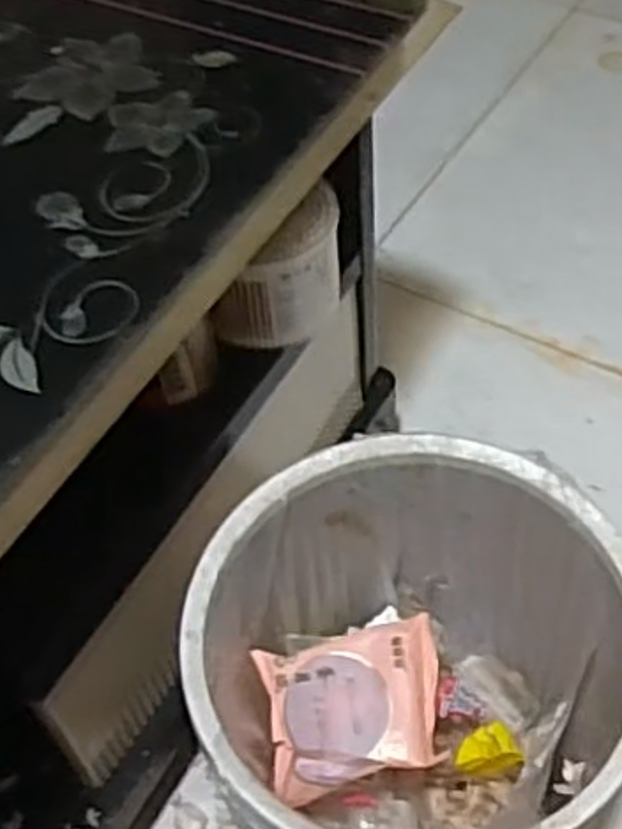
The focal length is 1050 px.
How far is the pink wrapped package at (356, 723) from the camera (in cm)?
62.2
